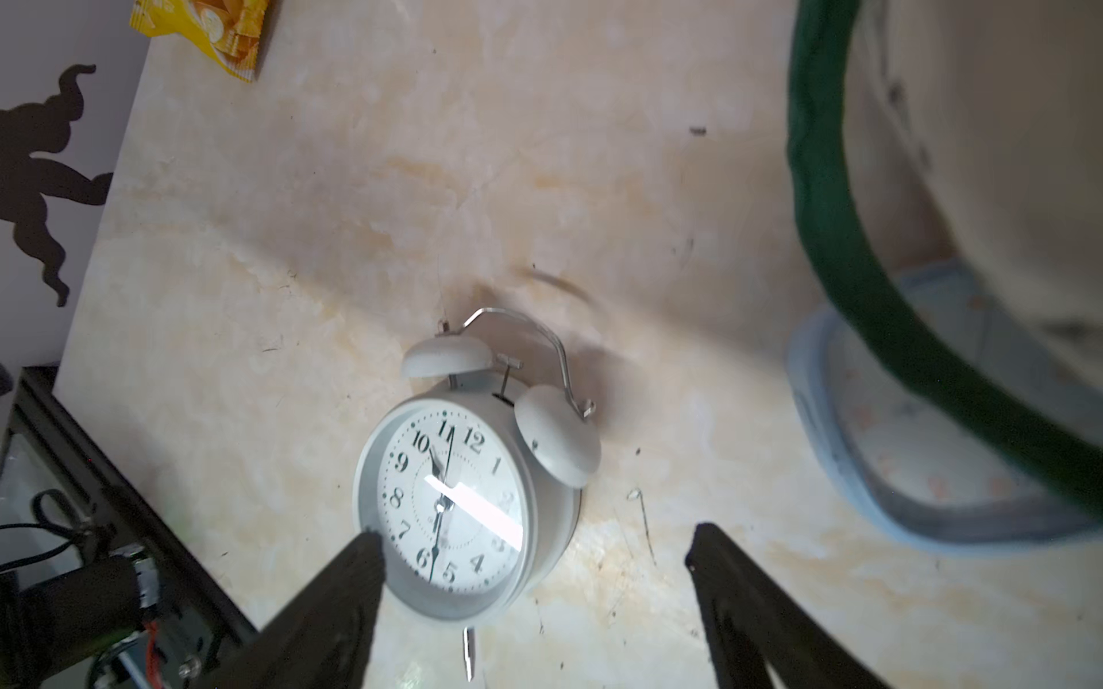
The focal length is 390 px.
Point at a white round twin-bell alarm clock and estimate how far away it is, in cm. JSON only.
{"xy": [480, 460], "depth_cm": 19.0}
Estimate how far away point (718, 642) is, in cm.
8.3
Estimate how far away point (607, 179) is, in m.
0.22
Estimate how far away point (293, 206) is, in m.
0.30
